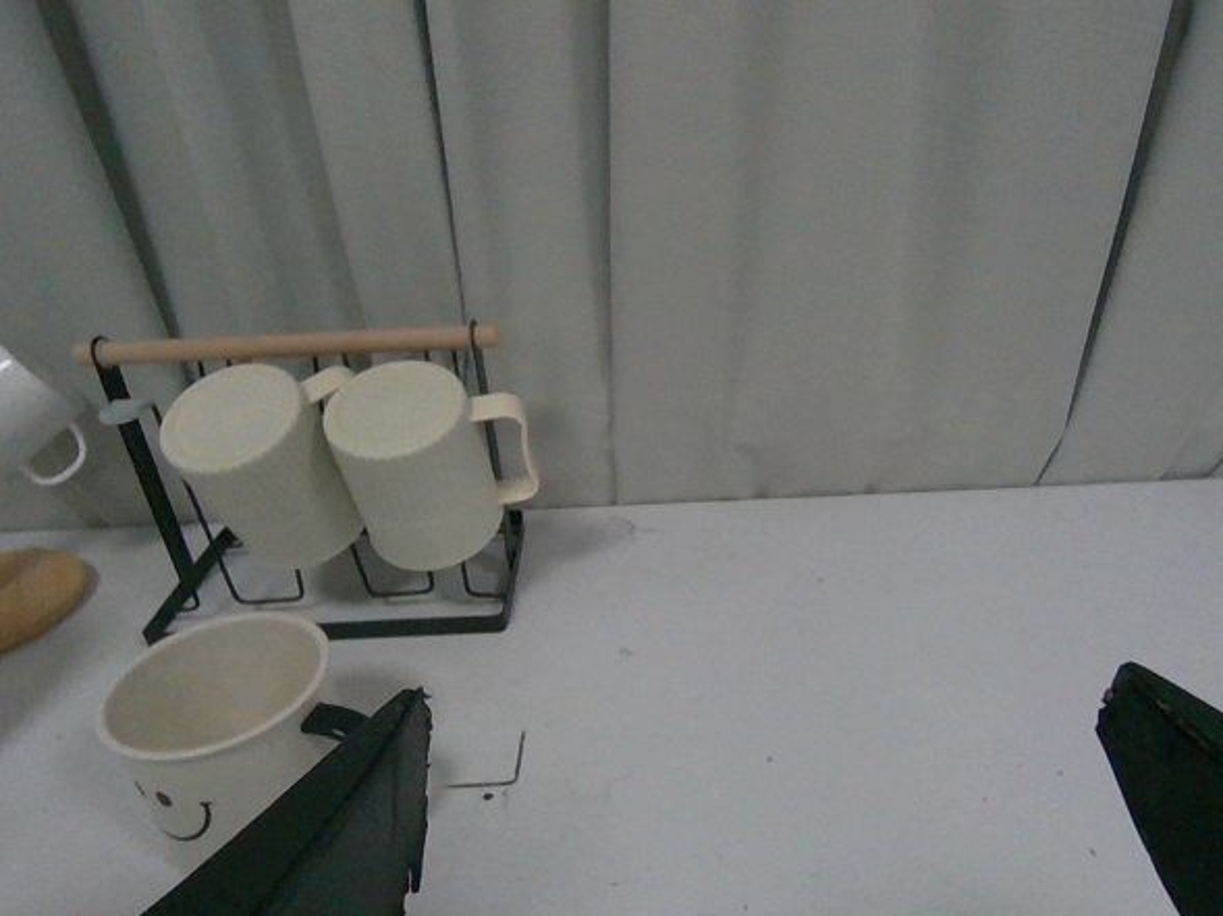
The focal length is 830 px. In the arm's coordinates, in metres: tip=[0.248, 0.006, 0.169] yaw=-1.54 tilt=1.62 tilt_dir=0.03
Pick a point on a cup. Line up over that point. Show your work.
Cup: at (210, 717)
Where the gripper would land: below the picture
Offset right in the picture ≈ -0.232 m
Offset up in the picture ≈ 0.223 m
Picture right, in the arm's axes = (cos(yaw), sin(yaw)) = (cos(-1.54), sin(-1.54)) = (0.031, -1.000)
Picture up, in the arm's axes = (-sin(yaw), cos(yaw)) = (1.000, 0.031)
Move = offset right × picture right + offset up × picture up = -0.232 × (0.031, -1.000) + 0.223 × (1.000, 0.031) = (0.216, 0.239) m
Goal = tip + move = (0.248, 0.006) + (0.216, 0.239) = (0.464, 0.245) m
Distance to move = √(0.216² + 0.239²) = 0.322 m
Lined up before moving (within 0.02 m)? 0.322 ≥ 0.02, so no
